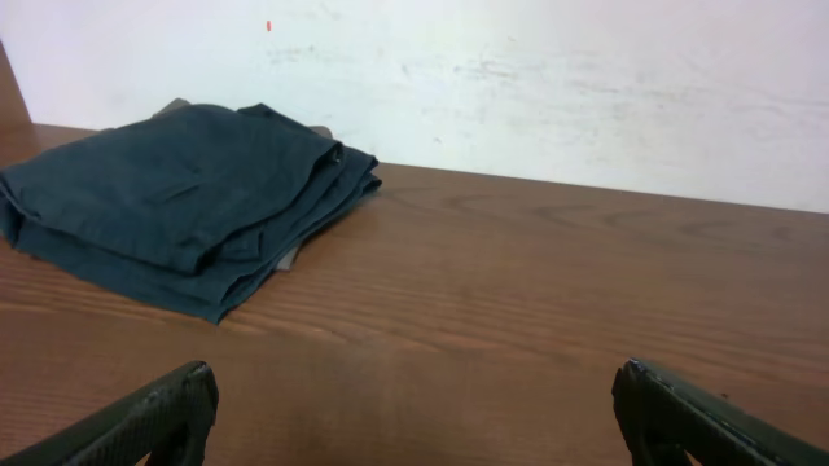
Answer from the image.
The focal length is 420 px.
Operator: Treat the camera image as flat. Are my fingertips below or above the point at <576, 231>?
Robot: below
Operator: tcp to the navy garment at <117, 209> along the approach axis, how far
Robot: approximately 25.6 cm
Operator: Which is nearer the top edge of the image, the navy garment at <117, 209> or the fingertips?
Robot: the navy garment at <117, 209>
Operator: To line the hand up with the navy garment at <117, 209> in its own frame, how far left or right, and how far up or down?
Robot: left 25.5 cm; down 6.4 cm
